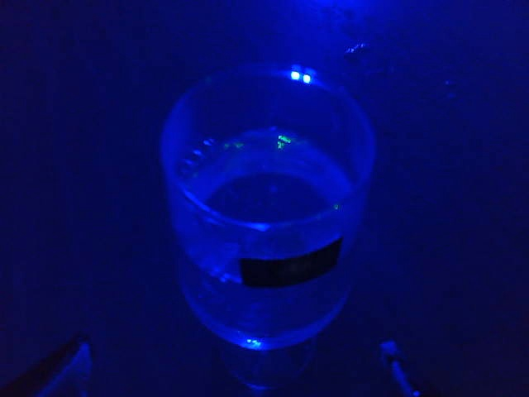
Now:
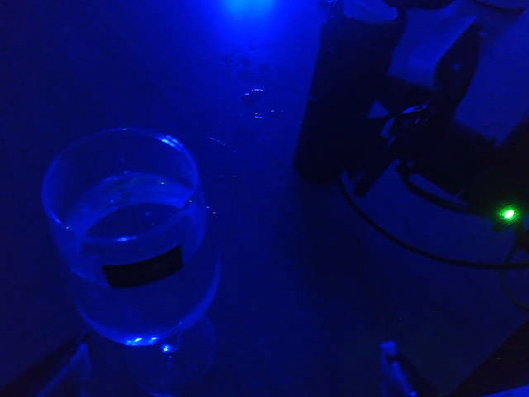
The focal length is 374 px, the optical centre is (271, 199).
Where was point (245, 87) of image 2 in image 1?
[347, 41]
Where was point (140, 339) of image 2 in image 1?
[260, 343]
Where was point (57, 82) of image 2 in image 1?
[148, 37]
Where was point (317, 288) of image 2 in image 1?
[437, 282]
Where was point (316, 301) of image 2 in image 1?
[435, 298]
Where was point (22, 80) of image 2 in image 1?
[114, 35]
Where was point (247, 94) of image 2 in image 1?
[352, 50]
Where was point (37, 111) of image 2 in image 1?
[129, 67]
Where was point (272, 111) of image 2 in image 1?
[379, 69]
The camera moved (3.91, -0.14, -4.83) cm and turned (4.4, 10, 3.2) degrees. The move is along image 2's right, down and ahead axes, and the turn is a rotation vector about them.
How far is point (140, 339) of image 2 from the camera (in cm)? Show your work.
Match in image 1: (260, 343)
Lens distortion: small
Without the rotation = (260, 343) rotated by (-4.4, -10, -3.2) degrees = (202, 383)
Shift in x = 202 - 140 = 62 px
Pixels from centre = 202 - 271 = -69 px
Depth = (focal length * move right - pixels from centre * move ahead) / shift = (374 * 3.91 - (-69) * (-4.83)) / 62 = (1462.34 - 333.27) / 62 = 1129.07 / 62 = 18.2 cm
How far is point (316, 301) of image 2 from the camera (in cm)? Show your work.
Match in image 1: (435, 298)
Lens distortion: small
Without the rotation = (435, 298) rotated by (-4.4, -10, -3.2) degrees = (370, 315)
Shift in x = 370 - 316 = 54 px
Pixels from centre = 370 - 271 = 99 px
Depth = (focal length * move right - pixels from centre * move ahead) / shift = (374 * 3.91 - 99 * (-4.83)) / 54 = (1462.34 - (-478.17)) / 54 = 1940.51 / 54 = 35.9 cm
